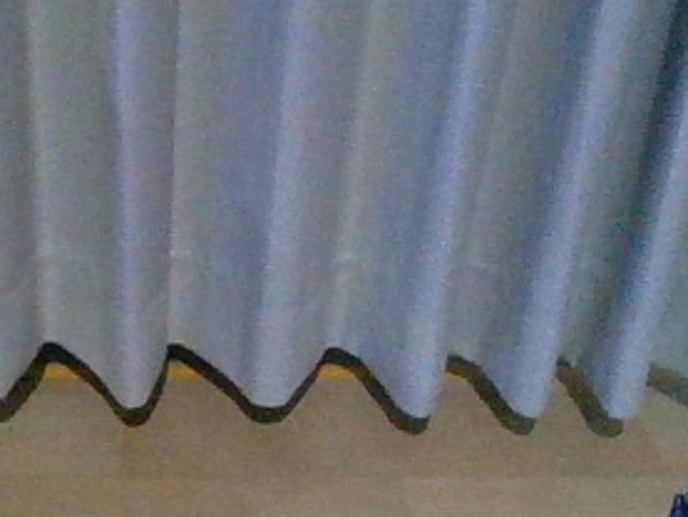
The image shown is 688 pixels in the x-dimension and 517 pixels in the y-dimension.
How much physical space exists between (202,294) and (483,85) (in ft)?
1.081

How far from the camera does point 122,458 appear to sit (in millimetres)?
892

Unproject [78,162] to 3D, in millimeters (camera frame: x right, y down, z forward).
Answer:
(-235, -85, 856)

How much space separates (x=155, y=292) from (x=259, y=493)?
206 millimetres

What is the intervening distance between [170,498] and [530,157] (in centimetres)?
44.2

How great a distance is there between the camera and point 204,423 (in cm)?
95.0

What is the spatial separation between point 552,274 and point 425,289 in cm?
11.7

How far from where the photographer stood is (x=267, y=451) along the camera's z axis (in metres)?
0.925

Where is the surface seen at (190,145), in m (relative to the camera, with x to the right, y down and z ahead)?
(-0.139, -0.101, 0.884)

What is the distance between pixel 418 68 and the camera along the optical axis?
2.777ft

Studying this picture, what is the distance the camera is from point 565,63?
2.883ft

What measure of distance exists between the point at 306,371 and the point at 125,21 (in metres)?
0.377

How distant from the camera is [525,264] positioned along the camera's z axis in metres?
0.957

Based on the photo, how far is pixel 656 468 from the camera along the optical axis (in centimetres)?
97.5

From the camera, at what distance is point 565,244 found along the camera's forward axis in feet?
3.006

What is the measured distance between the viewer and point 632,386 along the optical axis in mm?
996

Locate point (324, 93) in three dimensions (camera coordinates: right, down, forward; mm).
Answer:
(-19, -135, 828)

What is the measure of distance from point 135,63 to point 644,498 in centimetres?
59.3
